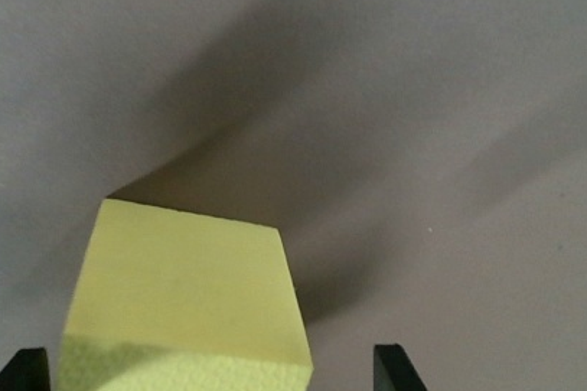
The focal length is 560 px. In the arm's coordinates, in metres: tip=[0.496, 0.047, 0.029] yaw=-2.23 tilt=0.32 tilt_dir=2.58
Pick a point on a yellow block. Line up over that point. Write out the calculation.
Yellow block: pixel (182, 374)
Going straight down, the gripper lands at: (213, 354)
Gap right in the picture ≈ -0.006 m
Gap up in the picture ≈ 0.022 m, ignoring height (the point only appears below the landing spot because of the viewpoint)
Picture right, in the arm's axes = (cos(yaw), sin(yaw)) = (cos(-2.23), sin(-2.23)) = (-0.612, -0.790)
Picture up, in the arm's axes = (-sin(yaw), cos(yaw)) = (0.790, -0.612)
Move = gap right × picture right + gap up × picture up = -0.006 × (-0.612, -0.790) + 0.022 × (0.790, -0.612) = (0.021, -0.009) m
Target = tip + move = (0.496, 0.047) + (0.021, -0.009) = (0.517, 0.038) m
Distance to move = √(0.021² + (-0.009)²) = 0.023 m
Lined up before moving (within 0.02 m)? 0.023 ≥ 0.02, so no
